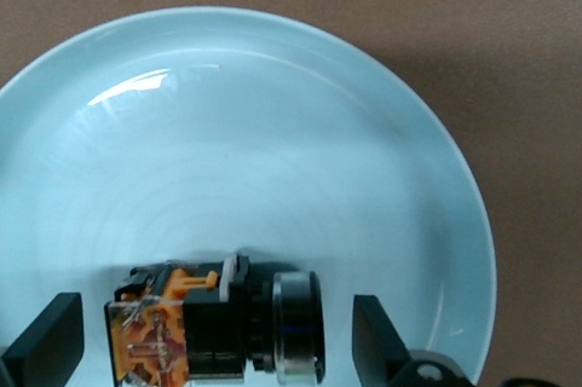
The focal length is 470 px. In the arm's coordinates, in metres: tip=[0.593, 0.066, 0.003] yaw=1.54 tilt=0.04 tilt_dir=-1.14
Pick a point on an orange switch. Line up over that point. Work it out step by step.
Orange switch: at (206, 338)
Where the gripper would land: (217, 321)
Error right in the picture: about 0.000 m
Error up in the picture: about 0.006 m (measured in the arm's xy plane; from this camera angle, the point appears below the landing spot)
Picture right, in the arm's axes = (cos(yaw), sin(yaw)) = (cos(1.54), sin(1.54)) = (0.031, 1.000)
Picture up, in the arm's axes = (-sin(yaw), cos(yaw)) = (-1.000, 0.031)
Move = error right * picture right + error up * picture up = 0.000 * (0.031, 1.000) + 0.006 * (-1.000, 0.031) = (-0.006, 0.000) m
New position = tip + move = (0.593, 0.066) + (-0.006, 0.000) = (0.587, 0.066) m
Distance to move = sqrt((-0.006)^2 + 0.000^2) = 0.006 m
Lined up before the move (within 0.02 m)? 0.006 < 0.02, so yes
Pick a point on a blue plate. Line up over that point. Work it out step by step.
Blue plate: at (218, 139)
Where the gripper would land: (217, 321)
Error right in the picture: about 0.002 m
Error up in the picture: about 0.064 m
Picture right, in the arm's axes = (cos(yaw), sin(yaw)) = (cos(1.54), sin(1.54)) = (0.031, 1.000)
Picture up, in the arm's axes = (-sin(yaw), cos(yaw)) = (-1.000, 0.031)
Move = error right * picture right + error up * picture up = 0.002 * (0.031, 1.000) + 0.064 * (-1.000, 0.031) = (-0.064, 0.004) m
New position = tip + move = (0.593, 0.066) + (-0.064, 0.004) = (0.529, 0.070) m
Distance to move = sqrt((-0.064)^2 + 0.004^2) = 0.064 m
Lined up before the move (within 0.02 m)? 0.064 >= 0.02, so no
